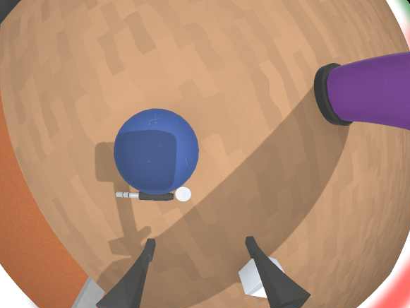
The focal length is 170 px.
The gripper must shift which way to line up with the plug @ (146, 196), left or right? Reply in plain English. In the photo, the plug @ (146, 196) is found to the left of the gripper.
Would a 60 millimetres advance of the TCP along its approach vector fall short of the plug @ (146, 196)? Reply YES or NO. NO.
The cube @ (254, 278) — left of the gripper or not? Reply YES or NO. NO.
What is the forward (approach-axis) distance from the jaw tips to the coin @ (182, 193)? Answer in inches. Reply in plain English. Counting only the direction the gripper points, the coin @ (182, 193) is ahead of the jaw tips by 2 inches.
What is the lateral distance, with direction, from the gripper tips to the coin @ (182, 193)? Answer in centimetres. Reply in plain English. Taken left-right from the claw, the coin @ (182, 193) is located 2 centimetres to the left.
